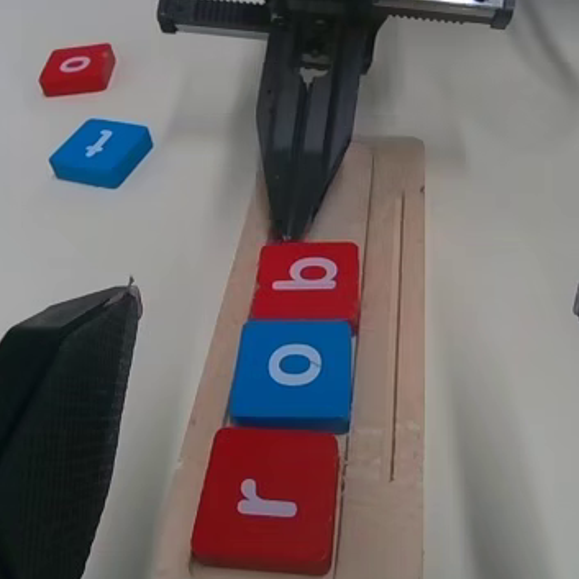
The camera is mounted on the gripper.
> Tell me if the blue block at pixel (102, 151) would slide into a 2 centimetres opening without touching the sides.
No.
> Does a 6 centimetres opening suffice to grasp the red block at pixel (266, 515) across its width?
Yes.
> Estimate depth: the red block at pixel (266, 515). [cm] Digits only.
14
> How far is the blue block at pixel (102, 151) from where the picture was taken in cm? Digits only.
25
